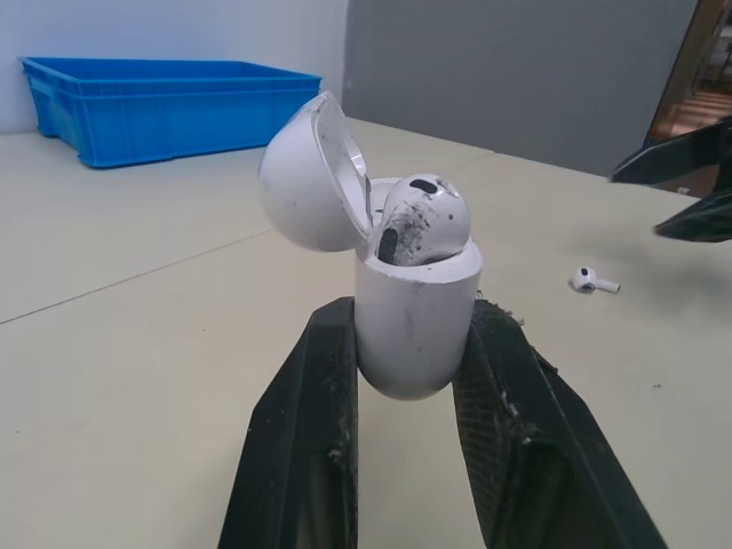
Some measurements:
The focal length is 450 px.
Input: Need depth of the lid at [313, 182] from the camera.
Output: Roughly 6.6 centimeters.
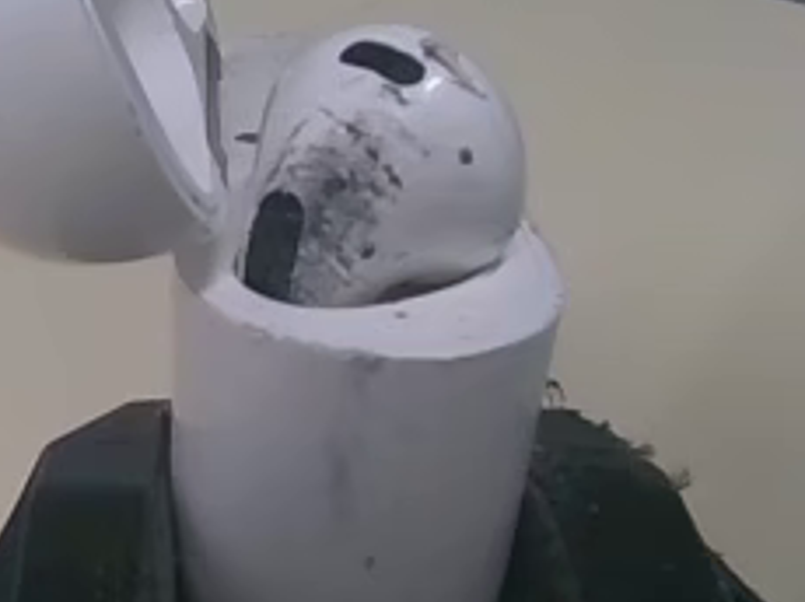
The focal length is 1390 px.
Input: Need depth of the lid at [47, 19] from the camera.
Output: Roughly 6.5 centimeters.
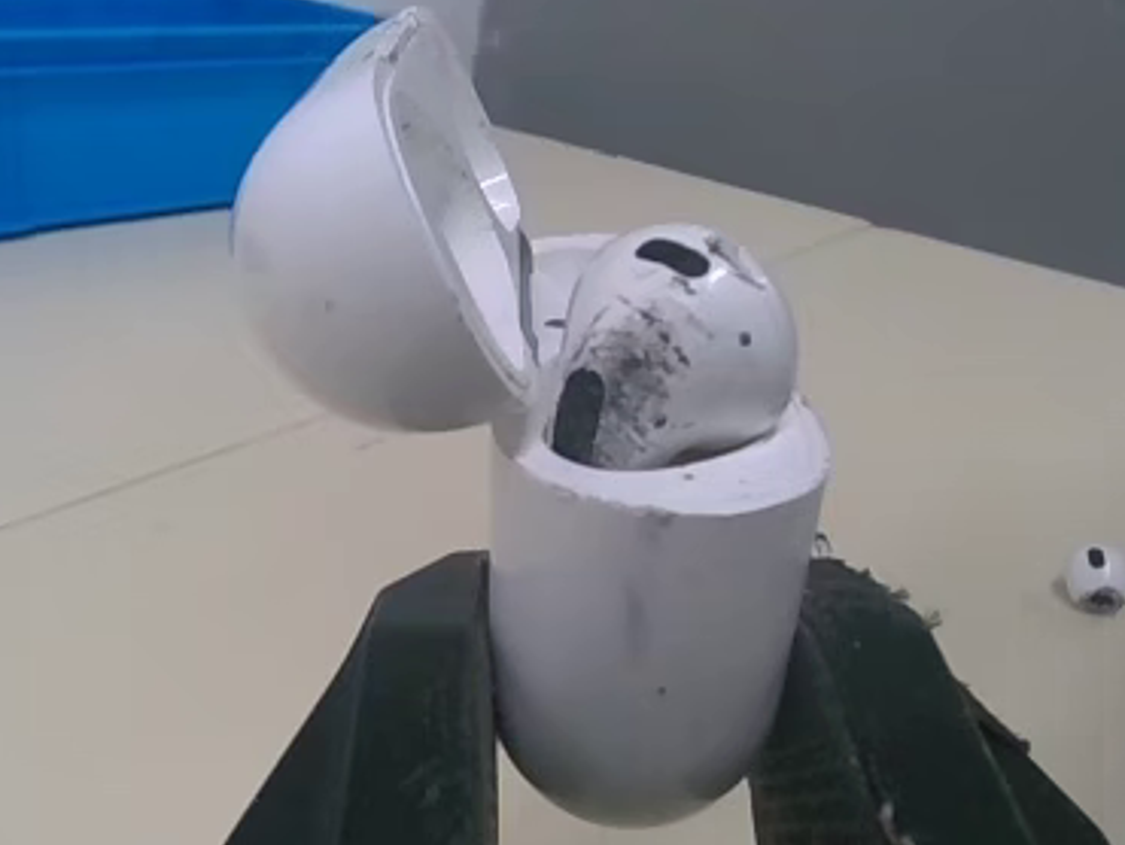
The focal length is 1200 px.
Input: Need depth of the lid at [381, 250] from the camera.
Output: Roughly 6.5 centimeters.
